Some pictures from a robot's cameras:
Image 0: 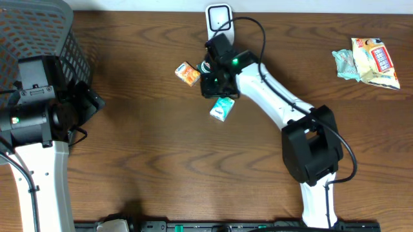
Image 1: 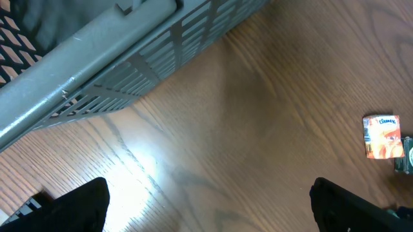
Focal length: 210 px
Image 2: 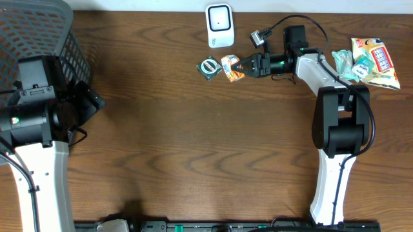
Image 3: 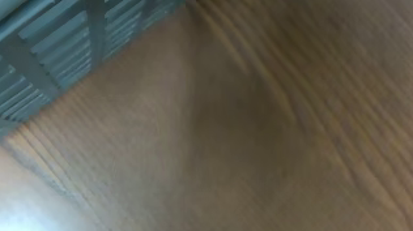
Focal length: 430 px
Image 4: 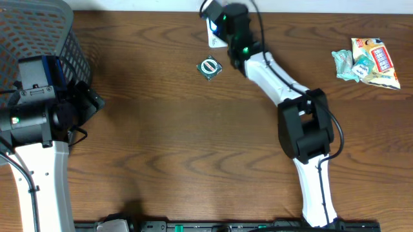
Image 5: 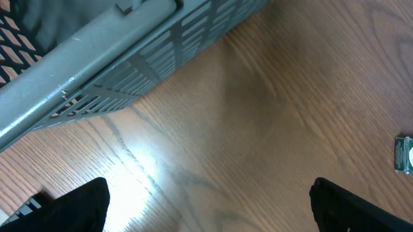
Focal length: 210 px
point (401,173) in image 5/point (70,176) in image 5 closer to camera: point (70,176) in image 5
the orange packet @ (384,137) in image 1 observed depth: 35.3 centimetres
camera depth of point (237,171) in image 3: 36.6 centimetres
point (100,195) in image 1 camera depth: 9.3 centimetres
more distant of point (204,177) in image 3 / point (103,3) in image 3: point (204,177) in image 3
